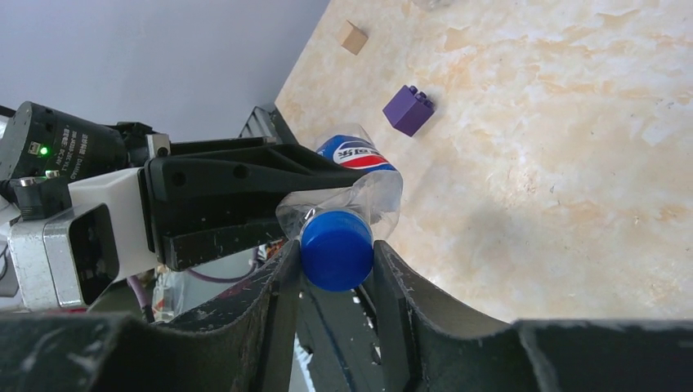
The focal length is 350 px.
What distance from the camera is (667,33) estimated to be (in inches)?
9.59

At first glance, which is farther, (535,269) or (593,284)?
(535,269)

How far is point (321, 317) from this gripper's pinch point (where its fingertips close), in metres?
0.31

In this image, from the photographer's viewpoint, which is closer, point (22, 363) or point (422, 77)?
point (22, 363)

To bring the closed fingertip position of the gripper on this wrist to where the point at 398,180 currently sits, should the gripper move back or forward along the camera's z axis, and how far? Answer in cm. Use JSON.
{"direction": "forward", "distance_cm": 7.5}

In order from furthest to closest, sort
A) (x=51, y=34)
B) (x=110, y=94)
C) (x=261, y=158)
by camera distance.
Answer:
(x=110, y=94), (x=51, y=34), (x=261, y=158)

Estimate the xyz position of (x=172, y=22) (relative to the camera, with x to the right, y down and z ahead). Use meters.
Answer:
(-0.293, -0.295, 0.587)

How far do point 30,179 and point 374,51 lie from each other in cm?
42.8

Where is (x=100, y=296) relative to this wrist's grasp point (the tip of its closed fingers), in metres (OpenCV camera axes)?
(-0.113, 0.026, 0.016)

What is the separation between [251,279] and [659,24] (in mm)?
325

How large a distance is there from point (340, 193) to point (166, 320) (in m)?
0.76

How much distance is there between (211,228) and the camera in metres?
0.21

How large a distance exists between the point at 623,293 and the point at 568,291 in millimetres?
33

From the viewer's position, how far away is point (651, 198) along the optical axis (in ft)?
0.75

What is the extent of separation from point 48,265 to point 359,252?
12.9cm

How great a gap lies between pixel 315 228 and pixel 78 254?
10.5cm

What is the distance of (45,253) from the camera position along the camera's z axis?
0.473 ft

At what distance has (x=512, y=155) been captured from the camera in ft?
1.00

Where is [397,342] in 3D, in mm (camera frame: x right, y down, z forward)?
(12, 33, 82)

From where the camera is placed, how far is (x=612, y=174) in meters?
0.25

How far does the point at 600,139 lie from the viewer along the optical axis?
10.19 inches

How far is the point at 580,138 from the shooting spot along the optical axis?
0.27 m

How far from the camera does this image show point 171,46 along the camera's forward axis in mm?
608

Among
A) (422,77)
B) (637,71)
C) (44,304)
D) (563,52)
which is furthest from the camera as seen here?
(422,77)

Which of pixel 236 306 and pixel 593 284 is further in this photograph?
pixel 593 284

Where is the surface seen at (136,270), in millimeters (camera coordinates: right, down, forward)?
(-117, 40, 196)

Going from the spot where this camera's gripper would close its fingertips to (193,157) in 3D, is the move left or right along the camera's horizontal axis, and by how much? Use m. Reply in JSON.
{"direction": "left", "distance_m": 0.079}
